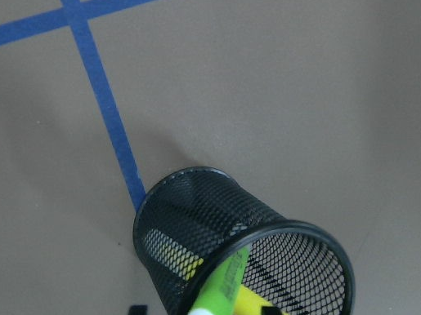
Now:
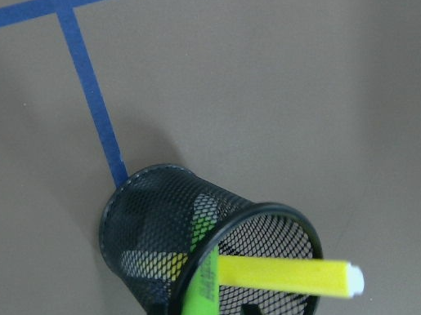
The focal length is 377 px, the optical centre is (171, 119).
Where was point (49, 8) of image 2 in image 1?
[62, 21]
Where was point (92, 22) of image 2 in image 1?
[107, 34]
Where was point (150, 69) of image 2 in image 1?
[167, 82]
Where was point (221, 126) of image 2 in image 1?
[241, 139]
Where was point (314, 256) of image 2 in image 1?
[344, 278]
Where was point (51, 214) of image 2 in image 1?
[66, 234]
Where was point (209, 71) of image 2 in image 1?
[228, 82]
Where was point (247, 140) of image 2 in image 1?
[267, 152]
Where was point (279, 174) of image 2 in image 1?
[299, 186]
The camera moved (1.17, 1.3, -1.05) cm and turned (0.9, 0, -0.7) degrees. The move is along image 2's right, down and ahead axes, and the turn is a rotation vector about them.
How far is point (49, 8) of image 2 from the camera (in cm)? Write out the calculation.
Same point in image 1: (62, 21)
Lens distortion: small
Corrected for the turn = (62, 21) rotated by (-0.9, 0, 0.7) degrees = (64, 26)
Shift in y = 26 − 8 = 18 px
Pixels from centre = 26 − 119 = -93 px
Depth = (focal length × move down − pixels from centre × move ahead) ÷ shift = (377 × 1.3 − (-93) × (-1.05)) ÷ 18 = (490.1 − 97.65) ÷ 18 = 392.45 ÷ 18 = 21.8 cm
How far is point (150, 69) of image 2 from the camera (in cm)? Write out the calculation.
Same point in image 1: (167, 82)
Lens distortion: small
Corrected for the turn = (167, 82) rotated by (-0.9, 0, 0.7) degrees = (167, 88)
Shift in y = 88 − 69 = 19 px
Pixels from centre = 88 − 119 = -31 px
Depth = (focal length × move down − pixels from centre × move ahead) ÷ shift = (377 × 1.3 − (-31) × (-1.05)) ÷ 19 = (490.1 − 32.55) ÷ 19 = 457.55 ÷ 19 = 24.1 cm
